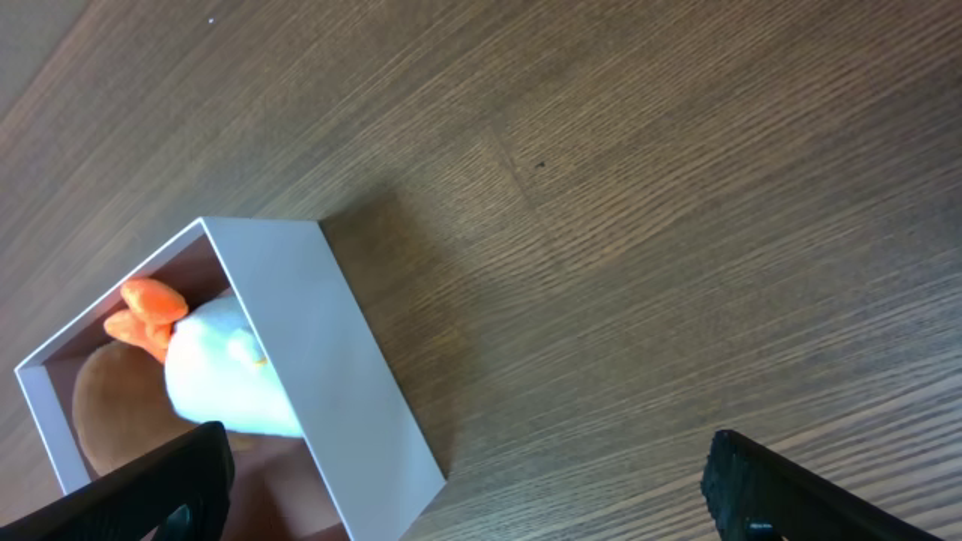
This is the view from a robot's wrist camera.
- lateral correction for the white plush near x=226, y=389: Left
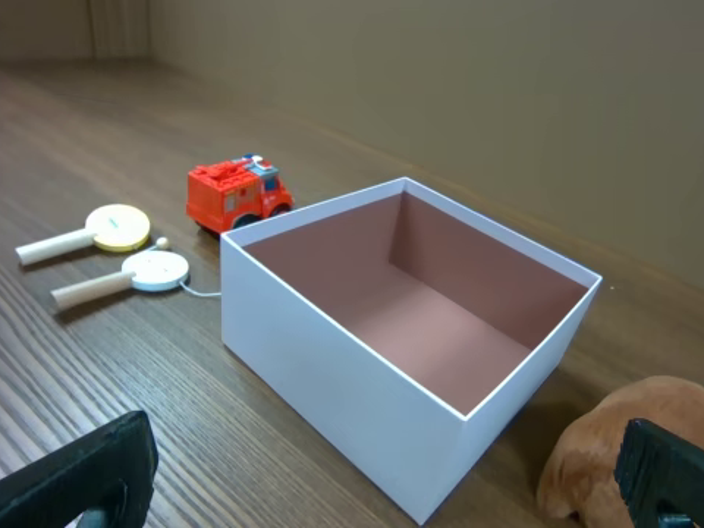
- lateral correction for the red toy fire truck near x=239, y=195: Left
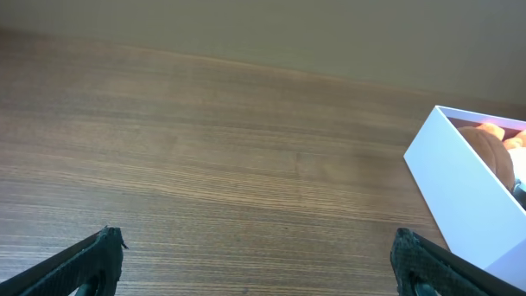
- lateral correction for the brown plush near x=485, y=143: Right
